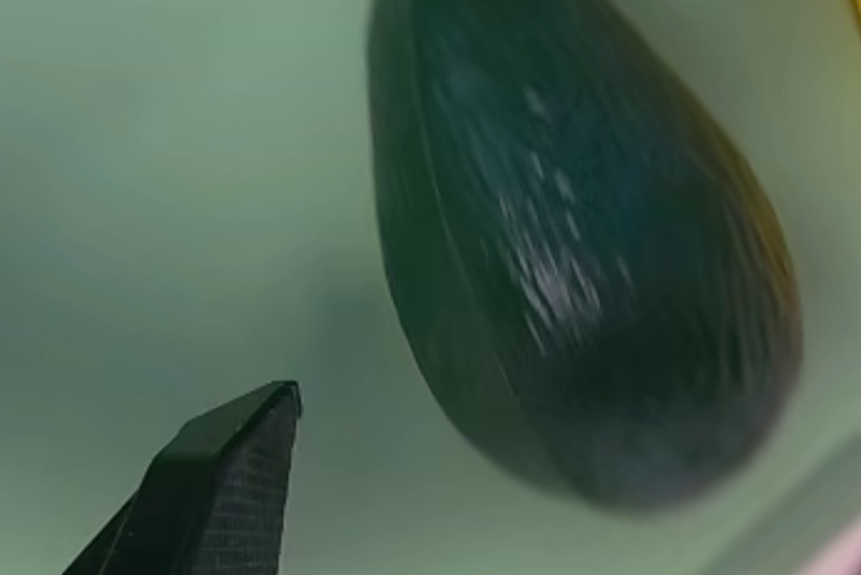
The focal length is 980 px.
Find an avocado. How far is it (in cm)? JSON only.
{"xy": [595, 287], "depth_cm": 13.6}
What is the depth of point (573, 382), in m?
0.14
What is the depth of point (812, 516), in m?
0.21
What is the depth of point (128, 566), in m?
0.09
